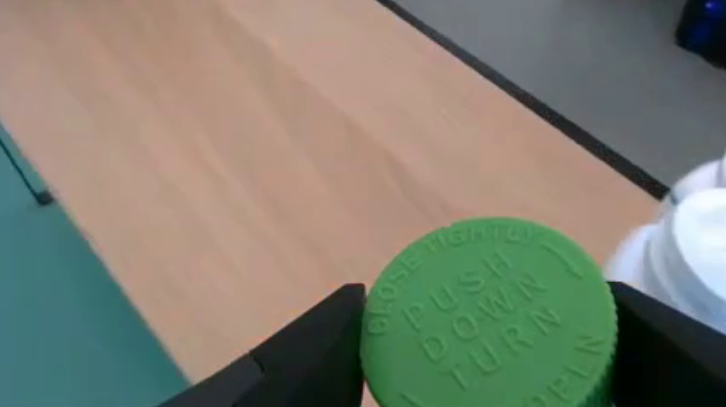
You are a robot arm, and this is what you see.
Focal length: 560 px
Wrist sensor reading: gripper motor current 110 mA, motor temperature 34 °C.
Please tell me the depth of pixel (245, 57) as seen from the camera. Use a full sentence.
In this image, the depth of pixel (245, 57) is roughly 28.3cm.
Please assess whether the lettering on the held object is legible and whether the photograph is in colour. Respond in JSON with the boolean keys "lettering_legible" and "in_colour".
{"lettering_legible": true, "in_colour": true}
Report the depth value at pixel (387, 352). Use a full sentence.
In camera coordinates, pixel (387, 352) has a depth of 8.5cm.
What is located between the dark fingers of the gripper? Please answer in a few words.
A round green cap
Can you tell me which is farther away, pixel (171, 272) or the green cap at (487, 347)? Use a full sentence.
Given pixel (171, 272) and the green cap at (487, 347), the farther one from the lens is pixel (171, 272).
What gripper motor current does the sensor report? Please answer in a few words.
110 mA
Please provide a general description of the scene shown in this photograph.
A round green cap with raised lettering is held between dark gripper fingers in the foreground. Behind it is a light wood-coloured surface, with a teal area on the left and a grey area with a black edge at the upper right. White rounded objects are partly visible at the right edge.
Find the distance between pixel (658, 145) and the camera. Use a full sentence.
The distance between the lens and pixel (658, 145) is 170.7cm.
